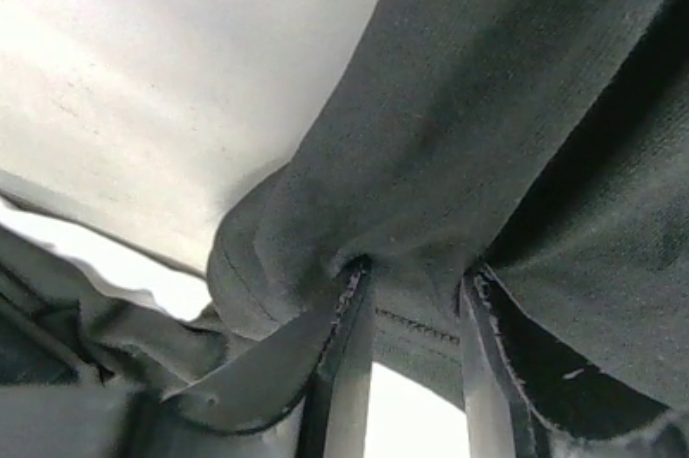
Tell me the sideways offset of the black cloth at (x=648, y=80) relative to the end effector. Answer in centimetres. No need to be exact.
3 to the right
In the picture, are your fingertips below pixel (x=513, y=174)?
yes
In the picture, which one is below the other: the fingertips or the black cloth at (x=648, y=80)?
the fingertips
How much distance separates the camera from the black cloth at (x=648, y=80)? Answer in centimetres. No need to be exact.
10
